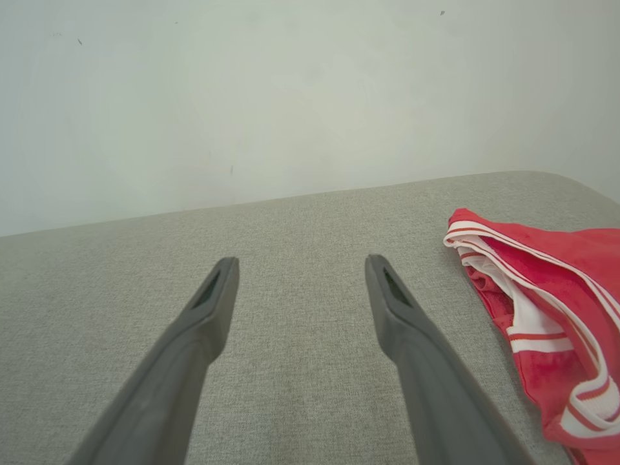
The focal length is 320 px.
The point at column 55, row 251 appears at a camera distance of thirty-nine centimetres.
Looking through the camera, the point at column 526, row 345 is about seventeen centimetres away.
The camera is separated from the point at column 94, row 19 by fifty centimetres.
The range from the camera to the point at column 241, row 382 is twenty centimetres.
